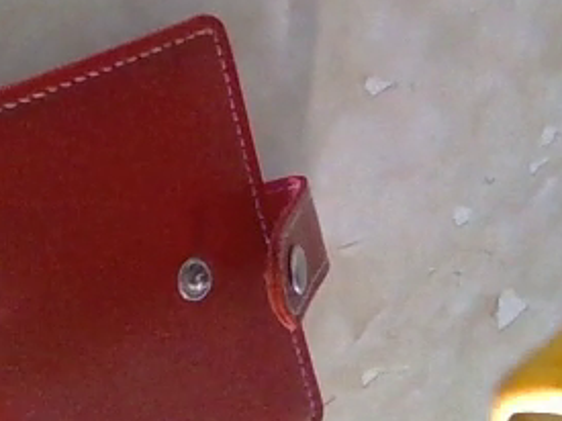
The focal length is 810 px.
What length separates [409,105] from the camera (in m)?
0.23

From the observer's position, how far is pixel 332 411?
0.23 meters

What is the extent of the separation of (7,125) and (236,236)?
5.8cm

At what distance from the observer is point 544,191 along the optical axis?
10.86 inches

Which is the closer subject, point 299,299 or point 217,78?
point 217,78

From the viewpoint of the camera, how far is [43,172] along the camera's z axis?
0.475 ft

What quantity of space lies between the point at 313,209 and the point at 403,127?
47 millimetres

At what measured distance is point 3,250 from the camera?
5.58 inches

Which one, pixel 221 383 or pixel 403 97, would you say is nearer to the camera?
pixel 221 383

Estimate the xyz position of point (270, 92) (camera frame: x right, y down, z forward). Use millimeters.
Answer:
(-3, -28, 194)

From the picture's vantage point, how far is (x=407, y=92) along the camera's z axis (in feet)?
0.74

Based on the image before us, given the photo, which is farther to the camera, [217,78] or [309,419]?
[309,419]

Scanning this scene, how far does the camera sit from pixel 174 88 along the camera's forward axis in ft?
0.53

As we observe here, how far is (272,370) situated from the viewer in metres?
0.19

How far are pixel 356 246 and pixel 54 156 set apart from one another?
100 millimetres

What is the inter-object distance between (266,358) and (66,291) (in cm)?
5.6

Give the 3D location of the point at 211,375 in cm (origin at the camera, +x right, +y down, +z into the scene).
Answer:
(-1.5, 3.6, 17.7)

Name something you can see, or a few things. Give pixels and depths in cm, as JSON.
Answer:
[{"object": "card holder", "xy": [99, 305], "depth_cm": 15.6}]
